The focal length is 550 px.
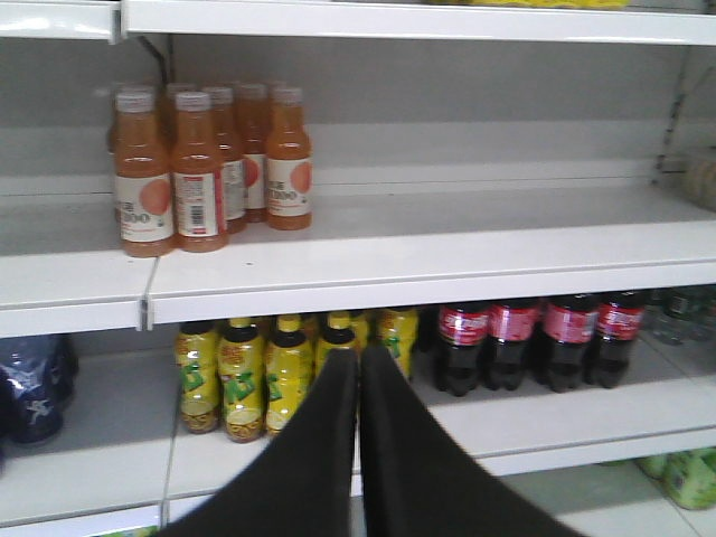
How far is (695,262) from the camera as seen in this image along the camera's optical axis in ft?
2.466

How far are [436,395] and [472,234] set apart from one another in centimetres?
29.6

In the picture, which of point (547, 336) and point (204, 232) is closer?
point (204, 232)

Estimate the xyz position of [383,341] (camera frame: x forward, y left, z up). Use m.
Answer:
(0.869, -0.039, -0.141)

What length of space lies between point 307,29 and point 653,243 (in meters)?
0.579

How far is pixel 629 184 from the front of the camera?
3.447ft

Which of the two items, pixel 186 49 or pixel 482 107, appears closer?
pixel 186 49

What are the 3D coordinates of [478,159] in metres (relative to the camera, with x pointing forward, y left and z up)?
(1.001, -0.216, 0.167)

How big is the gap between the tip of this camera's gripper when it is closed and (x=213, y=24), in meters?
0.474

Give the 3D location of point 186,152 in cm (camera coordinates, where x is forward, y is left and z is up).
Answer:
(67.7, 20.9, 12.1)

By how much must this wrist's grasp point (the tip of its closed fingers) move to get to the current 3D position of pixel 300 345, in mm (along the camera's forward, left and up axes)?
(639, 79, -98)

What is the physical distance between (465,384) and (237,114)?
1.830 ft

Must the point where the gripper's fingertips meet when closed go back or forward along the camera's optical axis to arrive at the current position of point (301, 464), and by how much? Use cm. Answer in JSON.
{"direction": "back", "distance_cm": 4.6}

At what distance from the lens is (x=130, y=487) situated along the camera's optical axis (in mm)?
744

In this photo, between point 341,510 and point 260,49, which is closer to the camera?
point 341,510

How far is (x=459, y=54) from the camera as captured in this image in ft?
3.004

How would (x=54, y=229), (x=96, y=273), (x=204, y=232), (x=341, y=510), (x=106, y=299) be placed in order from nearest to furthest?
(x=341, y=510) → (x=106, y=299) → (x=96, y=273) → (x=204, y=232) → (x=54, y=229)

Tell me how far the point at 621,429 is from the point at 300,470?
0.956m

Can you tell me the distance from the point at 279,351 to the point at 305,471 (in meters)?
0.699

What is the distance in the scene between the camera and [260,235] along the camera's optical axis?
30.77 inches

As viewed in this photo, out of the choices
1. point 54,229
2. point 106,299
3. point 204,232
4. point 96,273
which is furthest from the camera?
point 54,229

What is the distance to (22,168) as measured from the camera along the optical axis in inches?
33.31

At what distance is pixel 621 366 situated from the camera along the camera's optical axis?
0.956 meters

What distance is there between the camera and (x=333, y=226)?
825 mm

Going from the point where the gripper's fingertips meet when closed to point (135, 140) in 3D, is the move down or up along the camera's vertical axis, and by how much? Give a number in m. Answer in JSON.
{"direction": "up", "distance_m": 0.161}

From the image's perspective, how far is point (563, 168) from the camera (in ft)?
3.409

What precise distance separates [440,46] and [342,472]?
35.96 inches
